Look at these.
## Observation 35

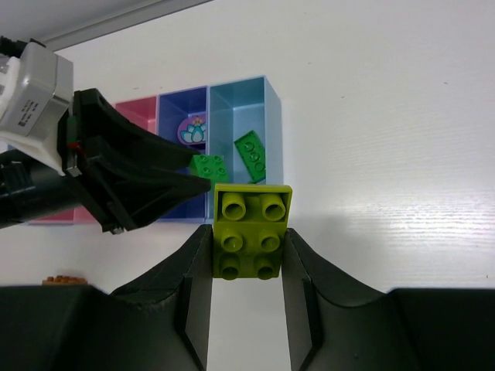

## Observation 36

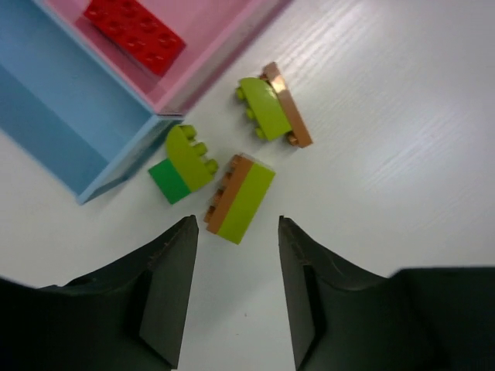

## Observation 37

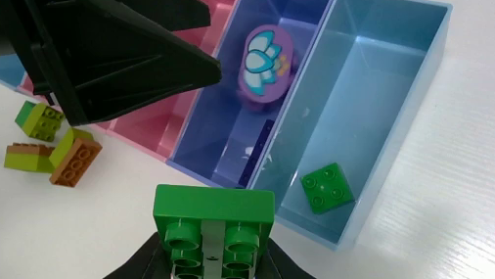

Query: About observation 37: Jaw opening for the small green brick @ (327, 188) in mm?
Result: 33 mm
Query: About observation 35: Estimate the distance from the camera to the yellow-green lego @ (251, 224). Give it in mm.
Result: 129 mm
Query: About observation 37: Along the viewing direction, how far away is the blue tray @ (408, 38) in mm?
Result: 288 mm
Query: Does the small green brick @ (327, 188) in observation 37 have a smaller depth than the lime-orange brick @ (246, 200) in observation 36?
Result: No
